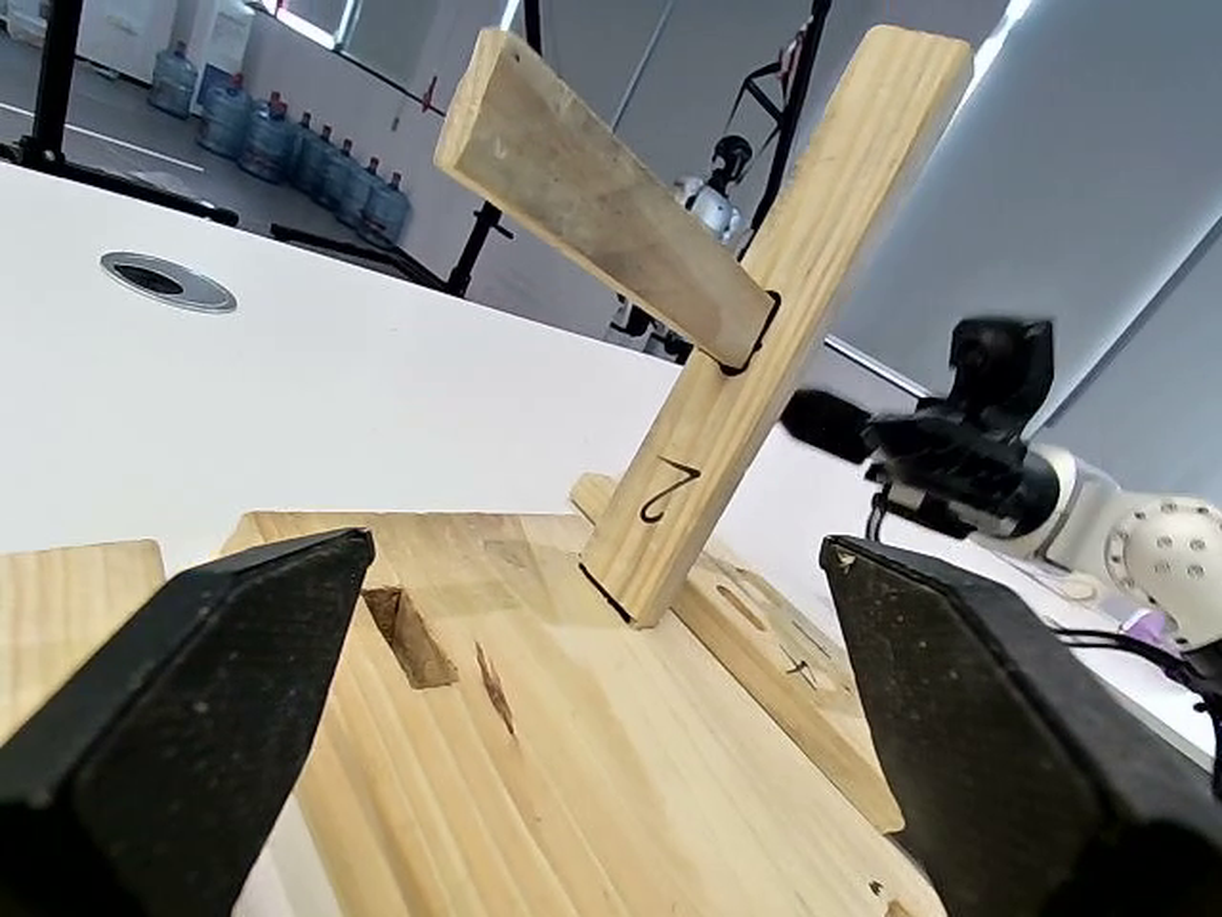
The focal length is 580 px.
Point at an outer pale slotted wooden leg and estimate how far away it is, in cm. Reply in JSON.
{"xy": [905, 77], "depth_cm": 18.0}
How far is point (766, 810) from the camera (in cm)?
16.5
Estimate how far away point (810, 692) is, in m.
0.241
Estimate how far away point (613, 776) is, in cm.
14.7
